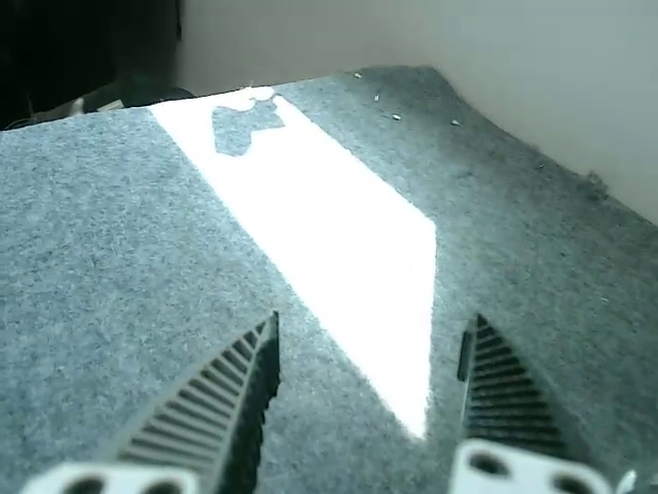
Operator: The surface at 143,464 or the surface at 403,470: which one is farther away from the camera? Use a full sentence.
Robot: Between the surface at 143,464 and the surface at 403,470, the greater distance from the camera belongs to the surface at 403,470.
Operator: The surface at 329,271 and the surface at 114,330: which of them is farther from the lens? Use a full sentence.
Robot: Measured from the camera, the farther of the surface at 329,271 and the surface at 114,330 is the surface at 329,271.
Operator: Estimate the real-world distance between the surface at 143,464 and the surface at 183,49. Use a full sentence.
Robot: The real-world distance between the surface at 143,464 and the surface at 183,49 is approximately 1.272 meters.
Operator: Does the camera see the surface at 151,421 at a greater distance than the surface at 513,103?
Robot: Nope
